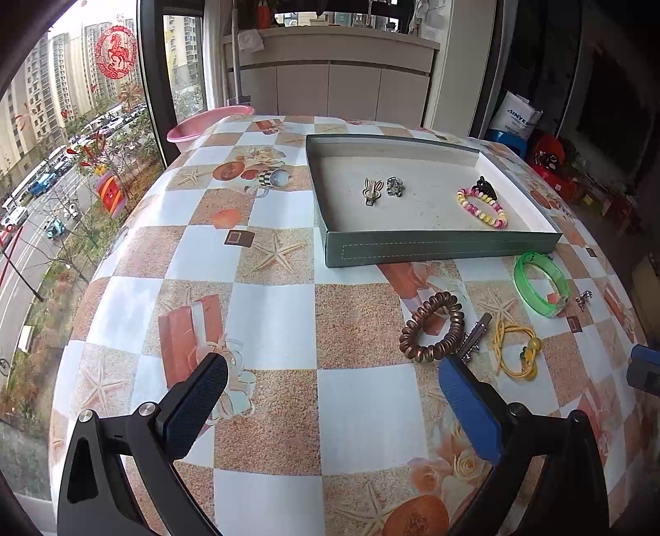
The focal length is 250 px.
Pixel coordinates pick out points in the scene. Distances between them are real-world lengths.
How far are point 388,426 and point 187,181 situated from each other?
328 millimetres

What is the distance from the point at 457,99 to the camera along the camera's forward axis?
101.9 centimetres

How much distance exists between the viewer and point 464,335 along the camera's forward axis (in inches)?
6.50

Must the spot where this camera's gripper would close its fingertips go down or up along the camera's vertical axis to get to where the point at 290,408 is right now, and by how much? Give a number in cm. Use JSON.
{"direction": "down", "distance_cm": 3.9}

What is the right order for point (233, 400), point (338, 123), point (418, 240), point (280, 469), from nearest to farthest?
point (280, 469), point (233, 400), point (418, 240), point (338, 123)

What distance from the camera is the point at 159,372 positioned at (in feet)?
0.432

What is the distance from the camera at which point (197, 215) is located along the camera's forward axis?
0.224 metres

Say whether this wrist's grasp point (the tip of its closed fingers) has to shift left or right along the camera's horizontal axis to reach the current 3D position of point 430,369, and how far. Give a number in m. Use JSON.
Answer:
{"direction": "right", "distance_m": 0.065}

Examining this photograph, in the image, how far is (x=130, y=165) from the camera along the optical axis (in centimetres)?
68.1

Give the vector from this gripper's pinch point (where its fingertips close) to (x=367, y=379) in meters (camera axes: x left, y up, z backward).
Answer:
(-0.022, -0.025, -0.018)

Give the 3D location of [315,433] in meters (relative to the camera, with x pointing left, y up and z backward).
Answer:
(0.010, -0.086, -0.126)

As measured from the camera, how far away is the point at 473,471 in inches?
4.21

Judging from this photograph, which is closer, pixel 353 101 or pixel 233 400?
pixel 233 400

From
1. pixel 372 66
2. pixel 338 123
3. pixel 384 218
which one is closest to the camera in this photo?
pixel 384 218

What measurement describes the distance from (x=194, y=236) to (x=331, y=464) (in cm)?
21.2

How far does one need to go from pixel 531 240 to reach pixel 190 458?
1.133ft

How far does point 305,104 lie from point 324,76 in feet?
0.681

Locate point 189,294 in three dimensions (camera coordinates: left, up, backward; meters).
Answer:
(0.108, -0.009, -0.171)

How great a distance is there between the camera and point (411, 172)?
307 mm

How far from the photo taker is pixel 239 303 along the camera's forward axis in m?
0.174

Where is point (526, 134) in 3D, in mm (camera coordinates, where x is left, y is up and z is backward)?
(-1272, 969, -1091)

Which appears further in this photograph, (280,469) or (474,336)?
(474,336)

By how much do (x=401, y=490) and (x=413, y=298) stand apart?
0.136 meters

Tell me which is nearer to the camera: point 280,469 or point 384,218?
point 280,469

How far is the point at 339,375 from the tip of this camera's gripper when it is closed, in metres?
0.030

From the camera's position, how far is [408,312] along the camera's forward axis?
7.04 inches

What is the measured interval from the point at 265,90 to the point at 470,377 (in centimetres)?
156.5
